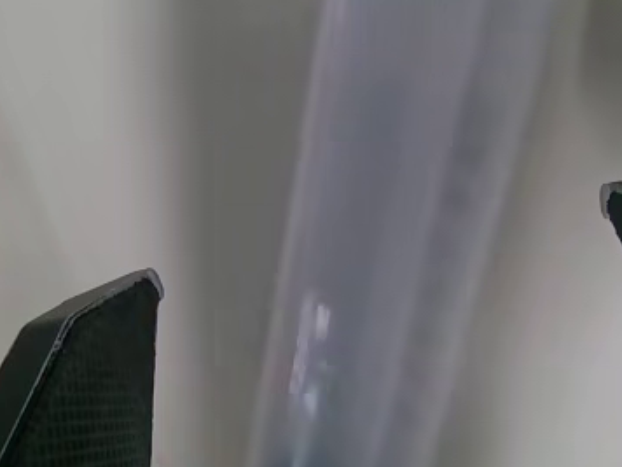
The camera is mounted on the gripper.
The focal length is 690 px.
Where along the depth axis is the point at x=275, y=142, counting from the camera? In mm, please. A rough figure will do.
=> 146
For this image, is the point at x=98, y=130 less than 100 millimetres away from the camera?
=> no
The point at x=442, y=250 is how far from the camera? In mm, please. A rough figure will do.
=> 131
